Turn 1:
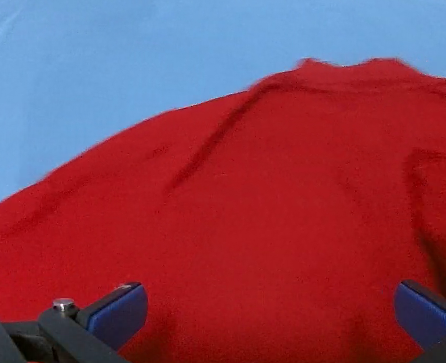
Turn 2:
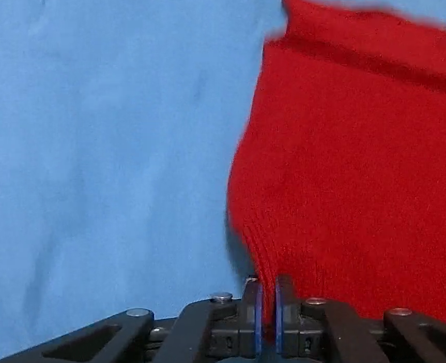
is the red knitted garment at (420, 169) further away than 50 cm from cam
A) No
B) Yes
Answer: A
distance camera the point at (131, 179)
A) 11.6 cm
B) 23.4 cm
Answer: B
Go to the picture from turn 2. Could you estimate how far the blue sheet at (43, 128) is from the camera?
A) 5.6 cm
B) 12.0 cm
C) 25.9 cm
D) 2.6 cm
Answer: C
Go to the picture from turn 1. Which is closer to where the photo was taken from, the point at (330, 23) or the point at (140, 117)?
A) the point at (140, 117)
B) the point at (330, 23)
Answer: A
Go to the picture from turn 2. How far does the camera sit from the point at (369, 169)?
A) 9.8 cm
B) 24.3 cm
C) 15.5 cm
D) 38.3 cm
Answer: B
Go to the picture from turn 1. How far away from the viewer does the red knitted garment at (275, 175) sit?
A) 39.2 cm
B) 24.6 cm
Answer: B
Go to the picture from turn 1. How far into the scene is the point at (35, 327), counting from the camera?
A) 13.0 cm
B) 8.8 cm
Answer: B
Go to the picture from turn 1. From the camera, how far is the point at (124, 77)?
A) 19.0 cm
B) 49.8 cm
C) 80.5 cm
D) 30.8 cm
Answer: D
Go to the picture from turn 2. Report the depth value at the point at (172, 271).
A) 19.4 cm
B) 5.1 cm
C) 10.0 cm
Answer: A
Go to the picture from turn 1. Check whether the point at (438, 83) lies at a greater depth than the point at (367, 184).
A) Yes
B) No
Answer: A
